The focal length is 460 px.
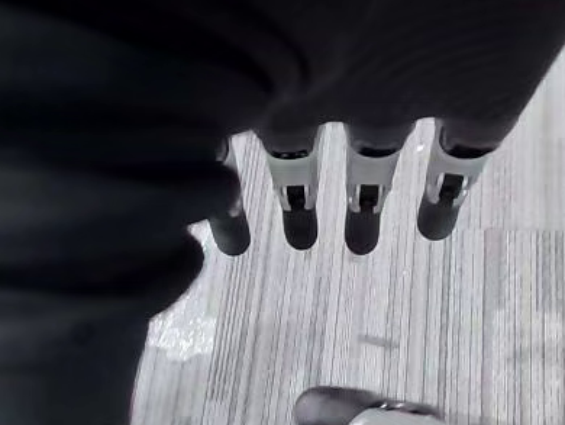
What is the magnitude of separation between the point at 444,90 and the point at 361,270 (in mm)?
563

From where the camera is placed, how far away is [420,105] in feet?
0.328

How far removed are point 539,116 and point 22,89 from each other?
75.1 centimetres

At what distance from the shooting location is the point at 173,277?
0.071m

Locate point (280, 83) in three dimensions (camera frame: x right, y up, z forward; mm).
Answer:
(0, 18, 70)

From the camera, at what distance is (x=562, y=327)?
56.0 cm

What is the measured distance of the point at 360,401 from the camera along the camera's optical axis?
1.783 ft

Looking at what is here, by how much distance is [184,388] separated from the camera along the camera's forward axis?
0.640m

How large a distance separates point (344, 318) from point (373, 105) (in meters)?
0.561

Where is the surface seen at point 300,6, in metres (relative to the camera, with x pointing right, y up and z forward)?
(0.002, 0.024, 0.059)

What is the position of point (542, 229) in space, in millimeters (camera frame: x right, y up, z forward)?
(354, -24, 609)

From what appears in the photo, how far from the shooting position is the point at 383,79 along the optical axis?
8.5 centimetres

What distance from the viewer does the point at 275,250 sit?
0.692 metres

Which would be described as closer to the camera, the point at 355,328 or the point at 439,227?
the point at 439,227

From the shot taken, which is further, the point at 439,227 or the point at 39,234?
the point at 439,227

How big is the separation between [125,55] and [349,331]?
1.989 ft

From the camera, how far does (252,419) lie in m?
0.606

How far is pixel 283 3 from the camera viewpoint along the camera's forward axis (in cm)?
5.8

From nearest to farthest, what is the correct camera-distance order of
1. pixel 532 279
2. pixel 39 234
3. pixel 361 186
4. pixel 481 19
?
pixel 39 234 → pixel 481 19 → pixel 361 186 → pixel 532 279

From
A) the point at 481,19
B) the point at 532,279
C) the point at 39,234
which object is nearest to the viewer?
the point at 39,234

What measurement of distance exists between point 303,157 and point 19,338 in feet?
0.365

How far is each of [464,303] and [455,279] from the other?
0.035 metres
